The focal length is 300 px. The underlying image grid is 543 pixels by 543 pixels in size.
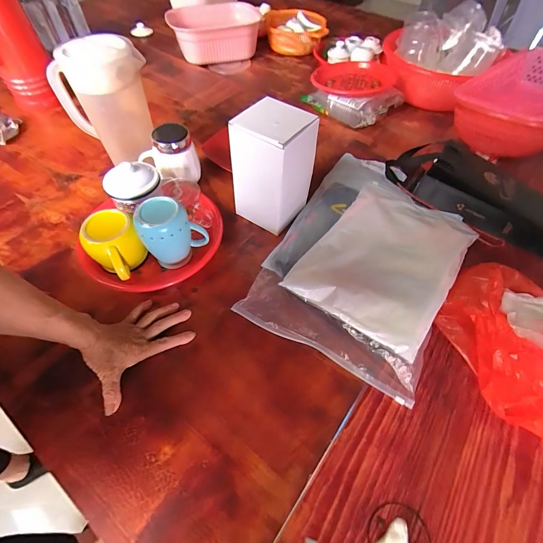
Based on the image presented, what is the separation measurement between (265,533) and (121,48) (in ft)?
2.503

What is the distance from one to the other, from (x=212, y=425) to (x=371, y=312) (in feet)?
0.906

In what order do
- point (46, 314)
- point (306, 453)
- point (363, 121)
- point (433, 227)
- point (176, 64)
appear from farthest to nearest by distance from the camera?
point (176, 64), point (363, 121), point (433, 227), point (306, 453), point (46, 314)

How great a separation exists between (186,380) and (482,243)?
0.618 metres

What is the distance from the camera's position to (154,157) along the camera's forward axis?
60.3 cm

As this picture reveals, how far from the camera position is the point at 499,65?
2.620ft

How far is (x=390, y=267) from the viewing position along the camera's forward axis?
0.493m

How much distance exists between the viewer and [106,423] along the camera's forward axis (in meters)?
0.414

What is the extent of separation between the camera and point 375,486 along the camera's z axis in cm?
38.0

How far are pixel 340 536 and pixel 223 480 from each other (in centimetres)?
15.0

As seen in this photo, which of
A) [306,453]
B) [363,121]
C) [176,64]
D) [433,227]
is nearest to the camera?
[306,453]

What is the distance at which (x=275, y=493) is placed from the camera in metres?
0.376

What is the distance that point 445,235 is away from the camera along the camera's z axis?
525 mm

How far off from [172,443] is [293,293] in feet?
0.901

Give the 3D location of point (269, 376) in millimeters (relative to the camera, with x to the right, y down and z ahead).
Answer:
(-4, 156, 452)

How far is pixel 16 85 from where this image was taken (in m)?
0.787

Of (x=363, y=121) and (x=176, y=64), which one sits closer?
(x=363, y=121)

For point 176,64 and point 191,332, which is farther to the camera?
point 176,64

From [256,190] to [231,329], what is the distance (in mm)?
260

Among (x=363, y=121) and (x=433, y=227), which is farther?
(x=363, y=121)

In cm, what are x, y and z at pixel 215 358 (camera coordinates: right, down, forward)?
(-8.5, 13.3, 46.3)

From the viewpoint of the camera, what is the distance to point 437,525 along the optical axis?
1.193 ft

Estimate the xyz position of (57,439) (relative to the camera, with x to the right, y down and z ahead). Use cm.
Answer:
(-28.4, 22.2, 40.2)
